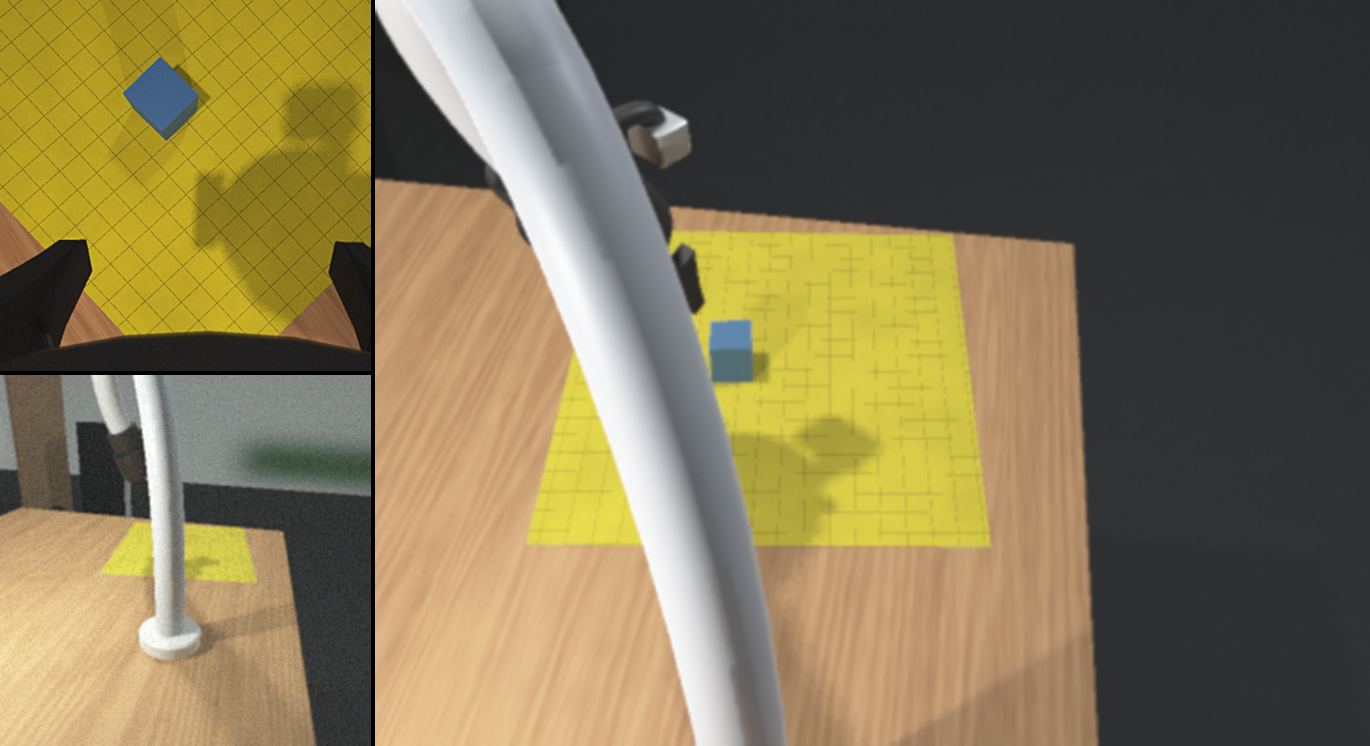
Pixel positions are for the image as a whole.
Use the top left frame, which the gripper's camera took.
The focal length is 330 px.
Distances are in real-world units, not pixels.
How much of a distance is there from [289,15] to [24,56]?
195 mm

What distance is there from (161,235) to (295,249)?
9.8 cm

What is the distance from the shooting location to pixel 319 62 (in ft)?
0.781

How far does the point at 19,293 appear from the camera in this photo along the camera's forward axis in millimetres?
62

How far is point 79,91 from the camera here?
0.240 m

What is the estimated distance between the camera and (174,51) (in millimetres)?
240

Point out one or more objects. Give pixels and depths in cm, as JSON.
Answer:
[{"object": "block", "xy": [163, 99], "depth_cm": 20.2}]

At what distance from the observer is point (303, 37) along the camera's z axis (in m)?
0.239

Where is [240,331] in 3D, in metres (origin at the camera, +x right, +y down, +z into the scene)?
(0.039, 0.105, 0.234)

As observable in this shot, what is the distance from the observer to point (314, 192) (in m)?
0.236

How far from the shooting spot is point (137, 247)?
237mm

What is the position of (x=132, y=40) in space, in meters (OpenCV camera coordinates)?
(-0.038, -0.105, 0.240)

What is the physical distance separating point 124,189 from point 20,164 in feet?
0.246

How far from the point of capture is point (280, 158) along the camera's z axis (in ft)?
0.776
